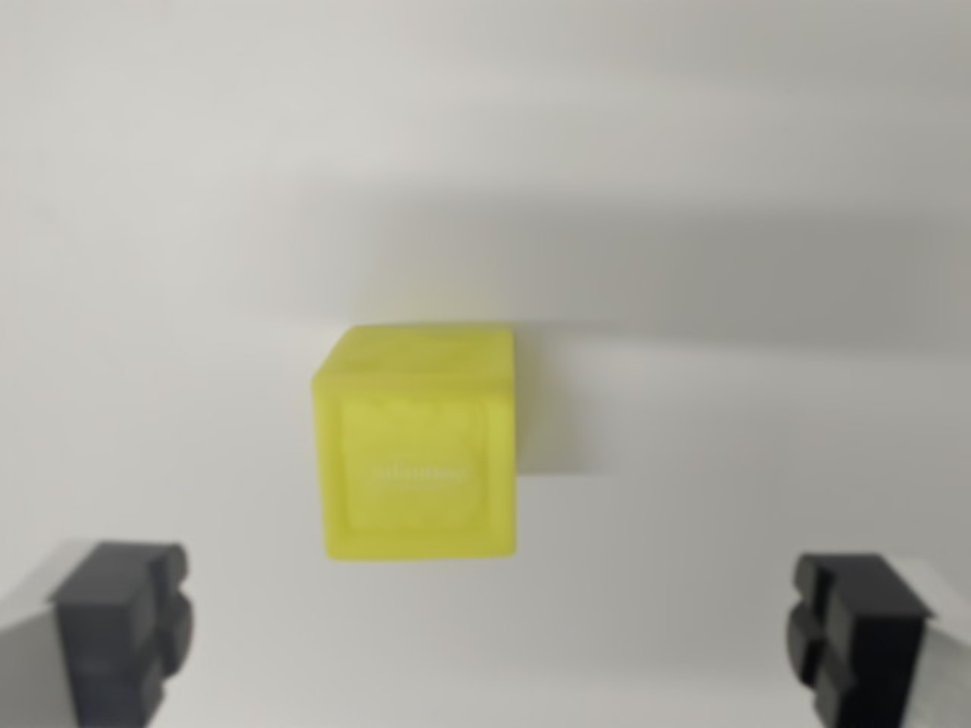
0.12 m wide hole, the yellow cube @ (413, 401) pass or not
Yes
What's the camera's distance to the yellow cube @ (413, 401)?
Roughly 0.201 m
